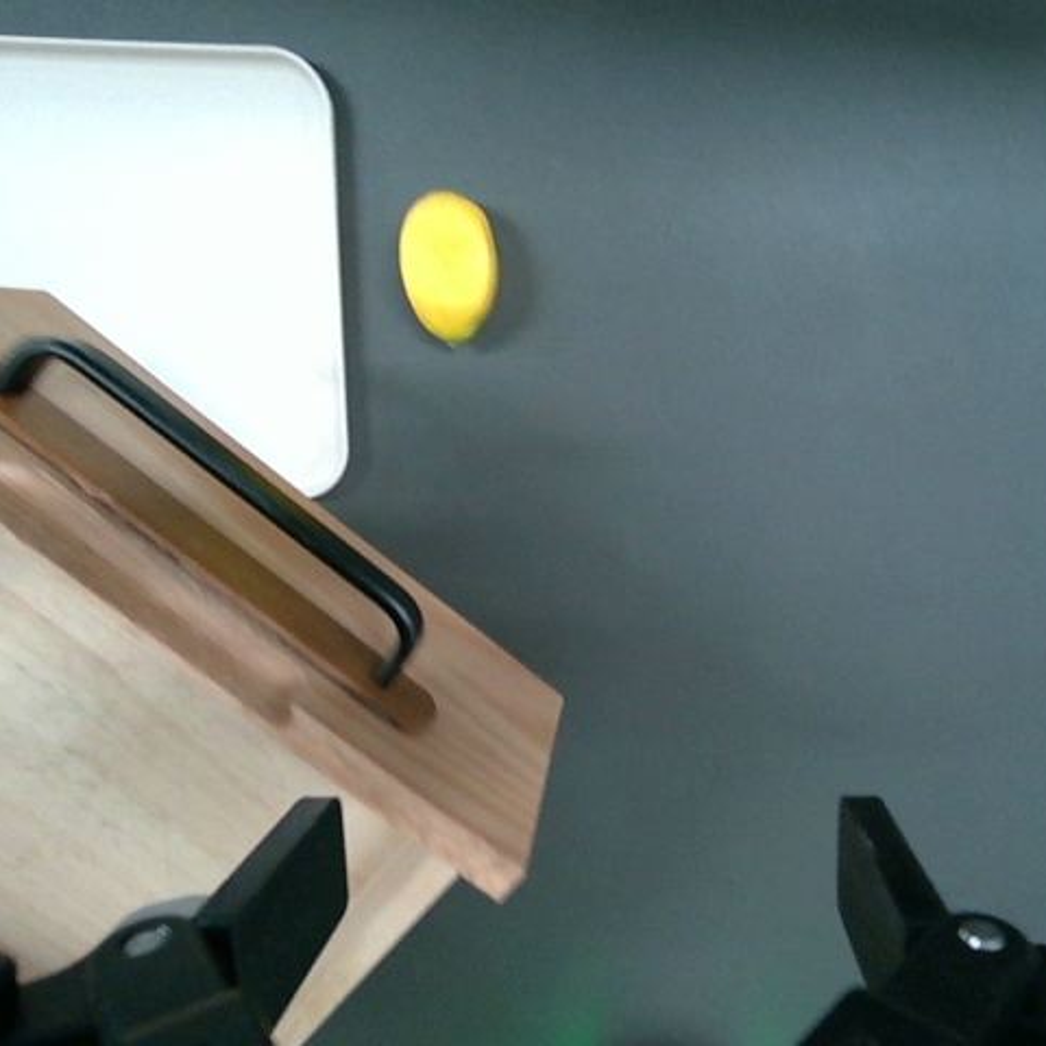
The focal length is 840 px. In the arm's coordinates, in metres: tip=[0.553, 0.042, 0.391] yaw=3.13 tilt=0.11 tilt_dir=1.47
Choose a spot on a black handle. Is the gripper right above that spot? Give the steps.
Black handle: pixel (94, 365)
Where the gripper would land: (628, 460)
Gap right in the picture: about -0.135 m
Gap up in the picture: about 0.080 m
Picture right, in the arm's axes = (cos(yaw), sin(yaw)) = (cos(3.13), sin(3.13)) = (-1.000, 0.012)
Picture up, in the arm's axes = (-sin(yaw), cos(yaw)) = (-0.012, -1.000)
Move = gap right * picture right + gap up * picture up = -0.135 * (-1.000, 0.012) + 0.080 * (-0.012, -1.000) = (0.134, -0.082) m
Goal = tip + move = (0.553, 0.042) + (0.134, -0.082) = (0.687, -0.040) m
Distance to move = sqrt(0.134^2 + (-0.082)^2) = 0.157 m
Lined up (within 0.02 m)? 0.157 >= 0.02, so no
